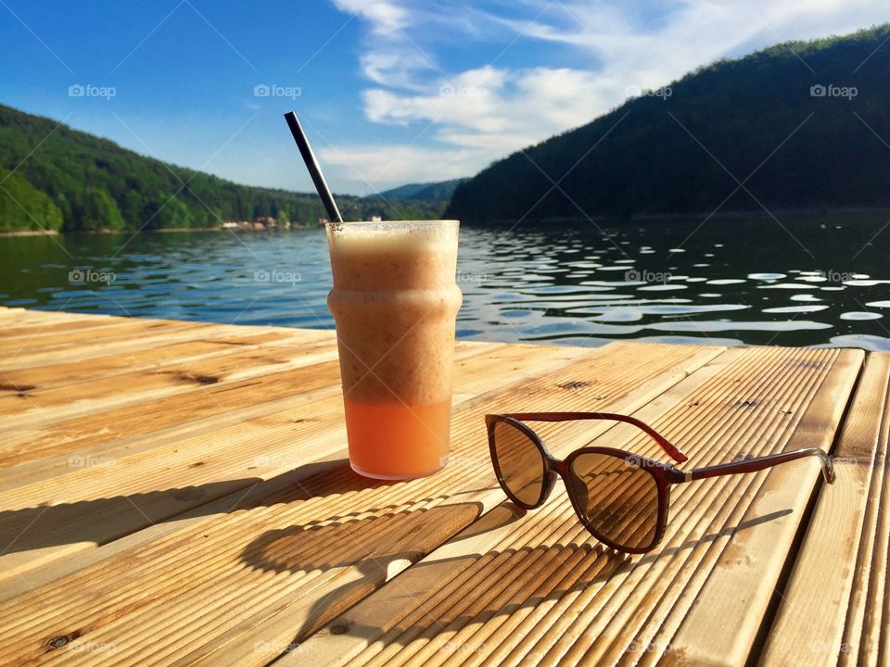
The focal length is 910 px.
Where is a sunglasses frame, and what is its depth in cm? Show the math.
Location: (629, 459)
Opposite edges: (490, 454), (832, 479)
Apparent size = √((832 − 490)² + (479 − 454)²) = 343 px
Physical size ≈ 16.8 cm
Depth = focal length × physical size / apparent size = 910 × 16.8 / 343 = 44.6 cm
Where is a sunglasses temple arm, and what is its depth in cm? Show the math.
Location: (765, 464)
Opposite edges: (685, 473), (830, 459)
Apparent size = √((830 − 685)² + (473 − 459)²) = 146 px
Physical size ≈ 7.0 cm
Depth = focal length × physical size / apparent size = 910 × 7.0 / 146 = 43.6 cm
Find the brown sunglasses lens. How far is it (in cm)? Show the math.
Location: (616, 499)
Opposite edges: (579, 455), (652, 544)
Apparent size = √((652 − 579)² + (544 − 455)²) = 115 px
Physical size ≈ 5.7 cm
Depth = focal length × physical size / apparent size = 910 × 5.7 / 115 = 45.1 cm
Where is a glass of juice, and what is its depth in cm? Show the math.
Location: (395, 341)
Opposite edges: (393, 222), (399, 478)
Apparent size = √((399 − 393)² + (478 − 222)²) = 256 px
Physical size ≈ 15.6 cm
Depth = focal length × physical size / apparent size = 910 × 15.6 / 256 = 55.5 cm
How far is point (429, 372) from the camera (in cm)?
56.5
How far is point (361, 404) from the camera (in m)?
0.562
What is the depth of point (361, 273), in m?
0.548
